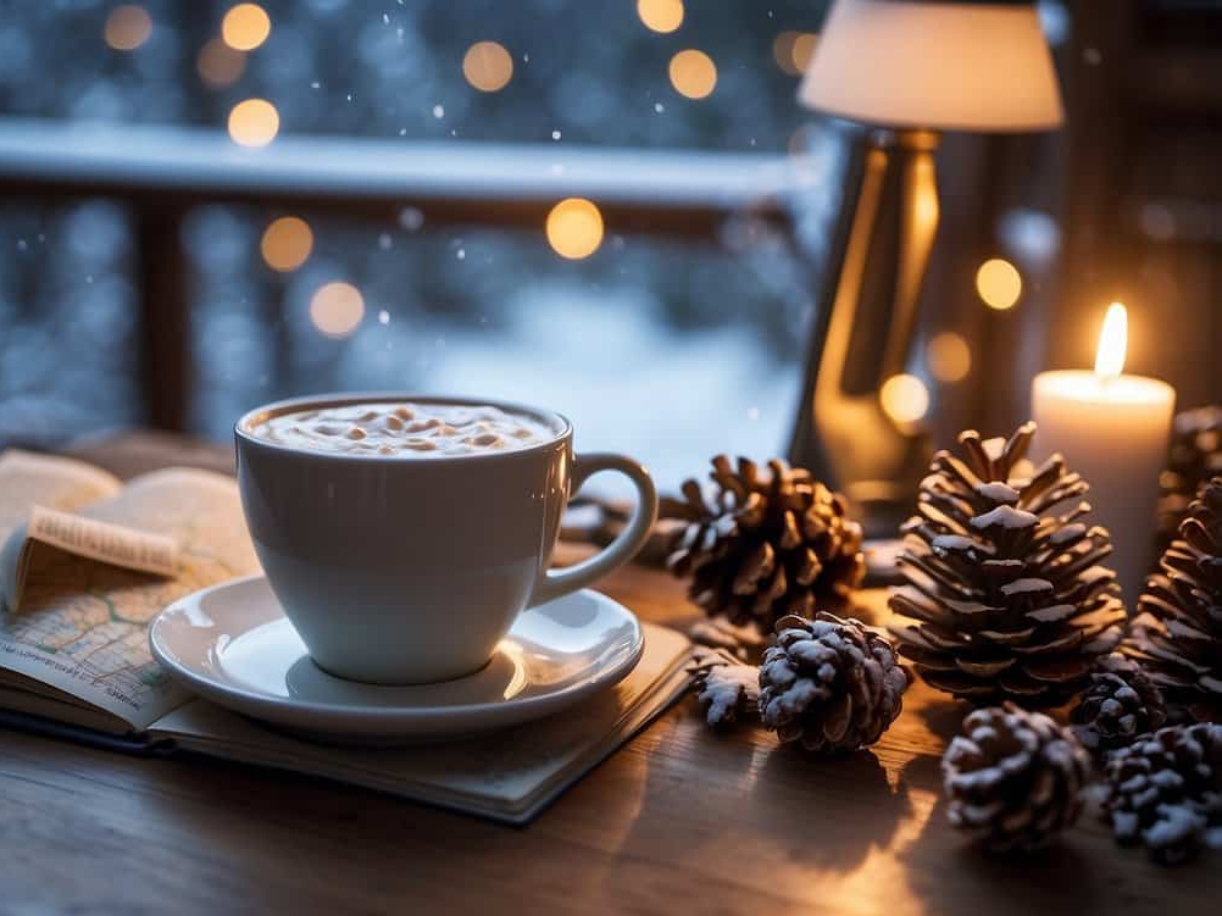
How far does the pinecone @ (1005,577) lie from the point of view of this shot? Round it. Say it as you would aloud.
sixty-seven centimetres
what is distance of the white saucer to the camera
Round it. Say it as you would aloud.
sixty-two centimetres
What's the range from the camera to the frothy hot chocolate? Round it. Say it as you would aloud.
sixty-seven centimetres
